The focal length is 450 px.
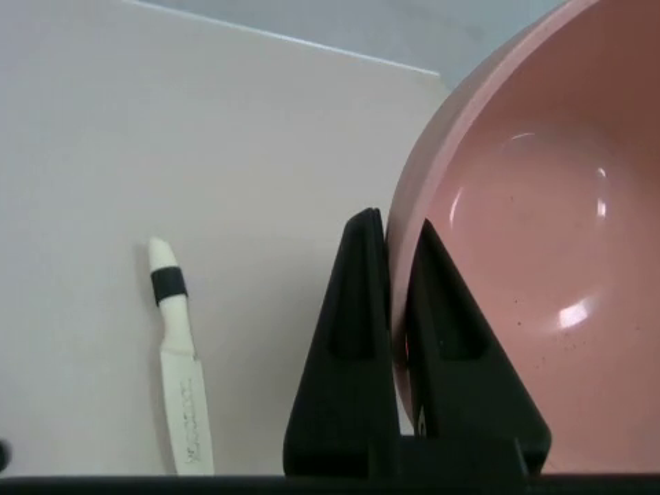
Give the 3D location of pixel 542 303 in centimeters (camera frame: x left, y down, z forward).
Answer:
(-7.5, 2.0, 15.2)

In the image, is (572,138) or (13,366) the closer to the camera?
(572,138)

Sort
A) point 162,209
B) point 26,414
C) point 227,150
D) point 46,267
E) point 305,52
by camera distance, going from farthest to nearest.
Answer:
point 305,52
point 227,150
point 162,209
point 46,267
point 26,414

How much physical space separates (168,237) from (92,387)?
0.442 ft

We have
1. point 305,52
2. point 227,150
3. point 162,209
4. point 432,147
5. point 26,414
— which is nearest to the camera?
point 432,147

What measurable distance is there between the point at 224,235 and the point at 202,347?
0.113 metres

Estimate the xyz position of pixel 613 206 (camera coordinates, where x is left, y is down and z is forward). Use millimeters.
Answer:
(-99, -14, 149)

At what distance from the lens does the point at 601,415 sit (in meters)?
0.137

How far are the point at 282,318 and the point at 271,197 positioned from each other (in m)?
0.144

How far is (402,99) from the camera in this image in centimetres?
76.0

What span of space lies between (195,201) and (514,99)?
13.24 inches

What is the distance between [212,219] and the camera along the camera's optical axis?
410mm

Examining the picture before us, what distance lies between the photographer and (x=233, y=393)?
0.315 meters

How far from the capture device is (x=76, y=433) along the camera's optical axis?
0.855 feet

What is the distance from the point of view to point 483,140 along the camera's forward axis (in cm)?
13.7

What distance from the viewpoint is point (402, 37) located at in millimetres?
792

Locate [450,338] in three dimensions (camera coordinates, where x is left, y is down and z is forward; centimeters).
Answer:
(-2.2, 1.7, 8.1)

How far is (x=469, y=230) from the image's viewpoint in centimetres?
14.6

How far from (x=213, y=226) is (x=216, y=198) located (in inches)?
1.38

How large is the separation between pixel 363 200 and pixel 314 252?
0.123m

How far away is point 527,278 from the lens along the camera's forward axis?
0.151 meters

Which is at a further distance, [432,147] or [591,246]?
[591,246]
